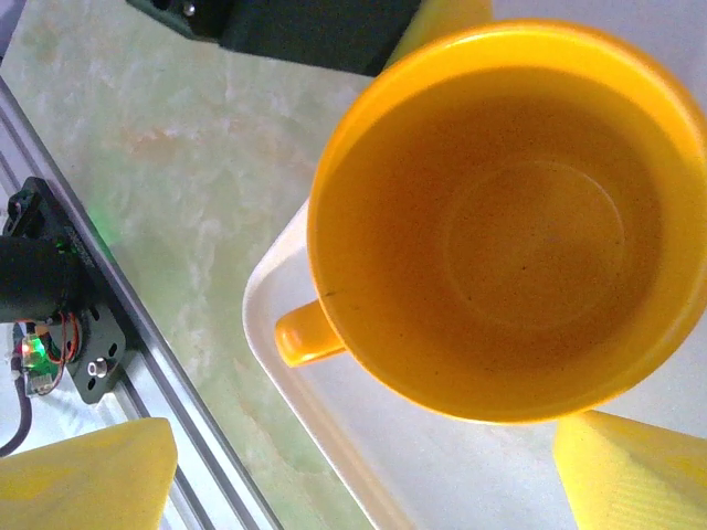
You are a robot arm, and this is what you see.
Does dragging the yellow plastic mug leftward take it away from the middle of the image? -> no
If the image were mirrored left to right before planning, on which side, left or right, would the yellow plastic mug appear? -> left
